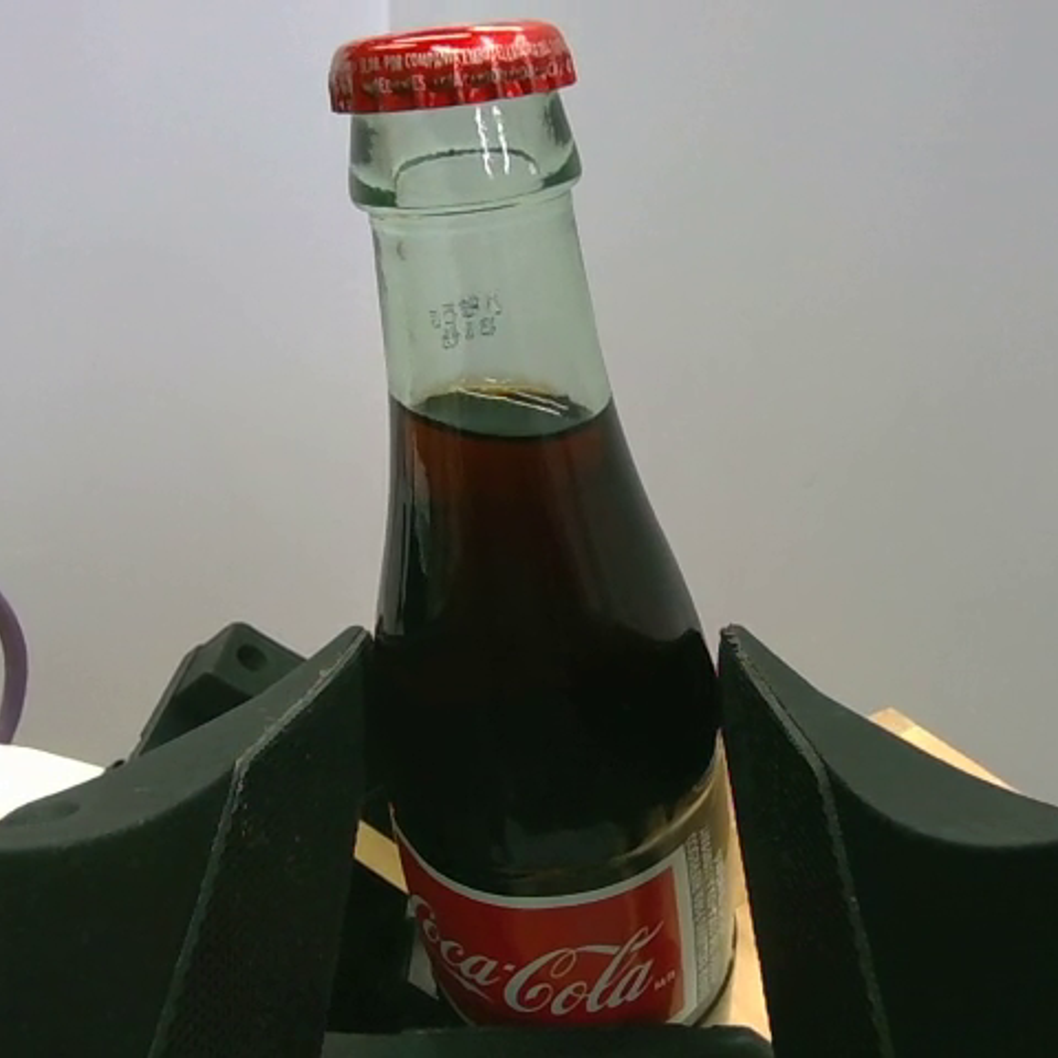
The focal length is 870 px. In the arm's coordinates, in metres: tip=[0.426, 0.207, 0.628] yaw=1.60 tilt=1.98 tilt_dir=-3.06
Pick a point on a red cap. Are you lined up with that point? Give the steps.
Red cap: pixel (497, 60)
Spot straight below the gripper: (548, 647)
Offset right in the picture ≈ -0.015 m
Offset up in the picture ≈ -0.007 m, ignoring height (the point only appears above the landing spot because of the viewpoint)
Picture right, in the arm's axes = (cos(yaw), sin(yaw)) = (cos(1.60), sin(1.60)) = (-0.029, 1.000)
Picture up, in the arm's axes = (-sin(yaw), cos(yaw)) = (-1.000, -0.029)
Move = offset right × picture right + offset up × picture up = -0.015 × (-0.029, 1.000) + (-0.007) × (-1.000, -0.029) = (0.007, -0.015) m
Target = tip + move = (0.426, 0.207) + (0.007, -0.015) = (0.433, 0.192) m
Length of the move = √(0.007² + (-0.015)²) = 0.017 m
Lined up (within 0.02 m)? 0.017 < 0.02, so yes
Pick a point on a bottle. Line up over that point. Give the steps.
Bottle: pixel (545, 699)
Spot straight below the gripper: (548, 647)
Offset right in the picture ≈ -0.001 m
Offset up in the picture ≈ -0.023 m
Picture right, in the arm's axes = (cos(yaw), sin(yaw)) = (cos(1.60), sin(1.60)) = (-0.029, 1.000)
Picture up, in the arm's axes = (-sin(yaw), cos(yaw)) = (-1.000, -0.029)
Move = offset right × picture right + offset up × picture up = -0.001 × (-0.029, 1.000) + (-0.023) × (-1.000, -0.029) = (0.023, 0.000) m
Target = tip + move = (0.426, 0.207) + (0.023, 0.000) = (0.449, 0.207) m
Length of the move = √(0.023² + 0.000²) = 0.023 m
Lined up to begin with (within 0.02 m)? 0.023 ≥ 0.02, so no
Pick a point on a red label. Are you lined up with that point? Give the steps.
Red label: pixel (618, 953)
Spot straight below the gripper: (548, 647)
Offset right in the picture ≈ 0.016 m
Offset up in the picture ≈ -0.030 m
Picture right, in the arm's axes = (cos(yaw), sin(yaw)) = (cos(1.60), sin(1.60)) = (-0.029, 1.000)
Picture up, in the arm's axes = (-sin(yaw), cos(yaw)) = (-1.000, -0.029)
Move = offset right × picture right + offset up × picture up = 0.016 × (-0.029, 1.000) + (-0.030) × (-1.000, -0.029) = (0.030, 0.017) m
Target = tip + move = (0.426, 0.207) + (0.030, 0.017) = (0.456, 0.224) m
Length of the move = √(0.030² + 0.017²) = 0.034 m
Lined up (within 0.02 m)? 0.034 ≥ 0.02, so no
